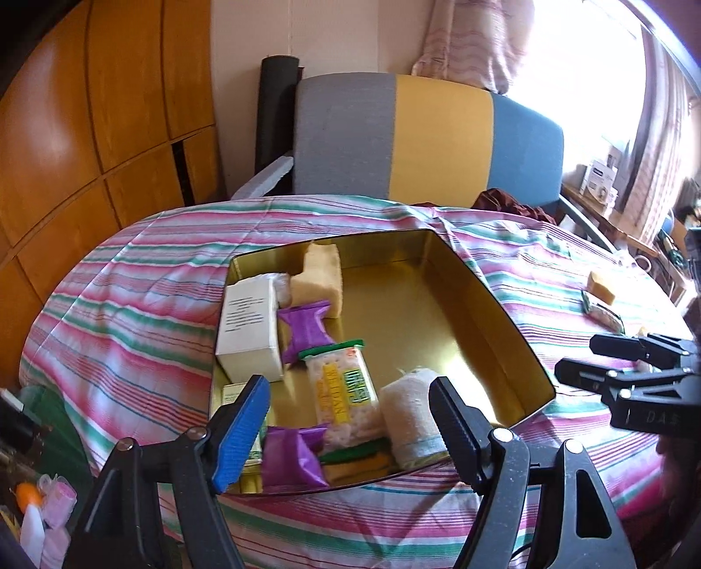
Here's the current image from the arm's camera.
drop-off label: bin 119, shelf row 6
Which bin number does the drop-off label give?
The label gives bin 119.
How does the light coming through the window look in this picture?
It is very bright and overexposed, washing out the view outside.
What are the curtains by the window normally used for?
They are used to block light and give privacy.
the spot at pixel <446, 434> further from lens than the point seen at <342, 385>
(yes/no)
no
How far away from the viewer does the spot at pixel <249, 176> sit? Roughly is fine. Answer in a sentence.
The spot at pixel <249, 176> lies at roughly 1.23m from the camera.
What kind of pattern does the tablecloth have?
Wavy multicoloured stripes
